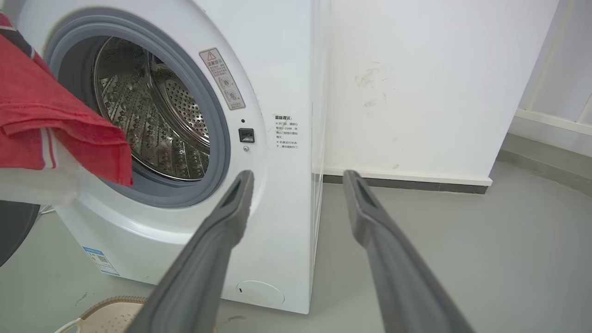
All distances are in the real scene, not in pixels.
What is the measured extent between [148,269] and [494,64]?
3.858ft

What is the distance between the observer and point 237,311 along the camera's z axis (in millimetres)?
575

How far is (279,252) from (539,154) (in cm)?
140.0

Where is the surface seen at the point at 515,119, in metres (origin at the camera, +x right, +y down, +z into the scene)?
(1.210, -0.237, 1.189)

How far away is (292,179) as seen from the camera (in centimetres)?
34.1

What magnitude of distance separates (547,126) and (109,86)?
1815 mm

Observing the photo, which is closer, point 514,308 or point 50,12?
point 50,12

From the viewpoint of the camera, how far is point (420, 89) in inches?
30.71

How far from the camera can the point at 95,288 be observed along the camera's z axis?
633 millimetres

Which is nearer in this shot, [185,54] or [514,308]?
[185,54]

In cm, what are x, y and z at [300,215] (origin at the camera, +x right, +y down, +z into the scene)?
(1.1, 8.7, 37.6)

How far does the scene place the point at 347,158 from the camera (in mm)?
972

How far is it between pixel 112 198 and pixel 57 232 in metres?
0.65

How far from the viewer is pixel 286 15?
9.34 inches

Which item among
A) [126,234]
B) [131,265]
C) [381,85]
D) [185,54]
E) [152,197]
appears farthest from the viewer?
[381,85]

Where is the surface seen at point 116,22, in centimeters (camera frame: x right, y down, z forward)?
(-23.4, -18.5, 28.9)

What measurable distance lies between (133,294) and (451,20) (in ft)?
4.00

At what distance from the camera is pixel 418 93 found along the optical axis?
787 millimetres

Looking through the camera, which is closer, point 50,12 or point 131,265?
point 50,12

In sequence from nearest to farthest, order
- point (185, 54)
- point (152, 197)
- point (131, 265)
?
point (185, 54), point (152, 197), point (131, 265)

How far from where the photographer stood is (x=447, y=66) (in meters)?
0.73

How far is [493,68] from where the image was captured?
2.307 ft

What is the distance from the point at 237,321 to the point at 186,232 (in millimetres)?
270
